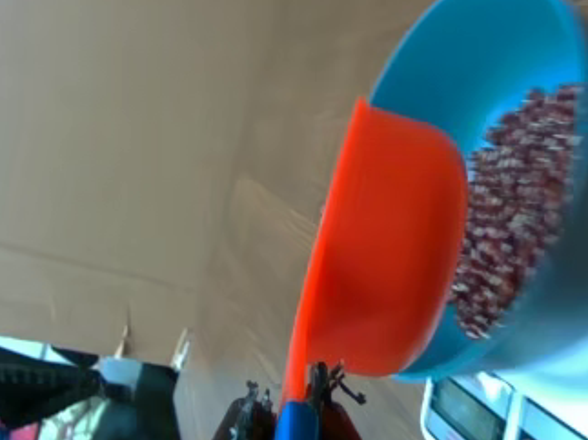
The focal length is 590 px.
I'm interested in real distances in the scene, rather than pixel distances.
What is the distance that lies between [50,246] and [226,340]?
389 millimetres

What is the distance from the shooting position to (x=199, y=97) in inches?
39.78

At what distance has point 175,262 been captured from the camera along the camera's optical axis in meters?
1.065

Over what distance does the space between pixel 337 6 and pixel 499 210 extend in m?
0.523

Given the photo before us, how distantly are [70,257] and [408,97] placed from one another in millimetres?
850

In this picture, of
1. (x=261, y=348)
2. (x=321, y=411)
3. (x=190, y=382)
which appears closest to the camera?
(x=321, y=411)

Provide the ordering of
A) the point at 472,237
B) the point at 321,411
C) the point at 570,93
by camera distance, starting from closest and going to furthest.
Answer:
1. the point at 321,411
2. the point at 570,93
3. the point at 472,237

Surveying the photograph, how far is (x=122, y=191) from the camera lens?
1.015m

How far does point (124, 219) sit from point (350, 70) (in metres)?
0.549

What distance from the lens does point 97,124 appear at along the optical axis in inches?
38.53

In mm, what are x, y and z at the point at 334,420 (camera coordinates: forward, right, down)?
(84, 6, 28)

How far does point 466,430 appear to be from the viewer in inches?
12.18

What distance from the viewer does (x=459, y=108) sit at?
308 millimetres

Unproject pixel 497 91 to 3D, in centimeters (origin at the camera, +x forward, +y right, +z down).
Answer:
(29.5, 10.3, -6.5)

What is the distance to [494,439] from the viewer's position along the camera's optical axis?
0.946 feet

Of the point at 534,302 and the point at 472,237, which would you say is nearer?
the point at 534,302

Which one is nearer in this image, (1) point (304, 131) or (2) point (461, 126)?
(2) point (461, 126)

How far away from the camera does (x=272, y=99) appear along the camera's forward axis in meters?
0.915

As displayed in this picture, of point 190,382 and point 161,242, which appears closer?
point 190,382

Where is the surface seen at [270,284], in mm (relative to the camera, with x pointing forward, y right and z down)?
(709, -28, 77)

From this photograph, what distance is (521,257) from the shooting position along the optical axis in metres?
0.254

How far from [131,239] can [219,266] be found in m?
0.177

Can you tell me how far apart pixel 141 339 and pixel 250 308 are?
398 millimetres
